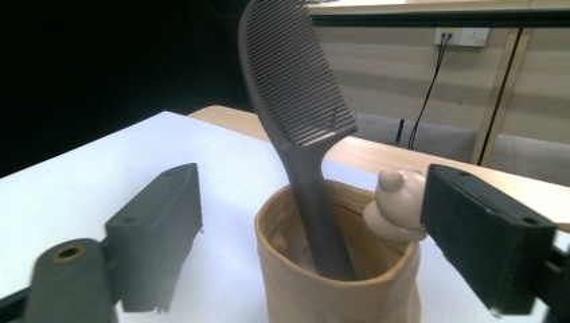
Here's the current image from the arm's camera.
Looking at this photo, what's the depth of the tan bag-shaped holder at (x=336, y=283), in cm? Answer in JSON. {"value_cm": 11.0}
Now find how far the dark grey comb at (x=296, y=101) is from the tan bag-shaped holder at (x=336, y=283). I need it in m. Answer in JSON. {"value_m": 0.094}
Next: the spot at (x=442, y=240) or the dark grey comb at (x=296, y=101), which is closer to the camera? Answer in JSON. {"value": "spot at (x=442, y=240)"}
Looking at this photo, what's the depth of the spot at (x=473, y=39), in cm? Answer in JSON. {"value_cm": 107.1}
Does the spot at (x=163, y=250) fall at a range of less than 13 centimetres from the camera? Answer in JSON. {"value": true}
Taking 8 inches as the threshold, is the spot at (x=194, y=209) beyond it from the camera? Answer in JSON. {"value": false}
